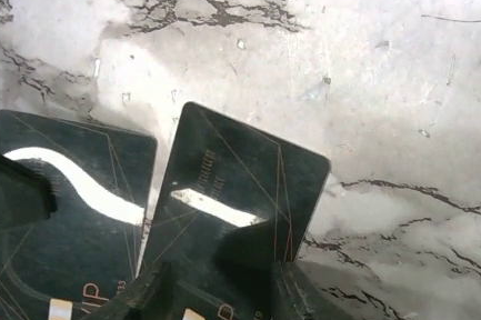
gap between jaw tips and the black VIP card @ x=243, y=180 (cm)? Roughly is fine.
3
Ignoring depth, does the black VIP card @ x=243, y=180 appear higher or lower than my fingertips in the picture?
higher
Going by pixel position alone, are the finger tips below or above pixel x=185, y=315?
above
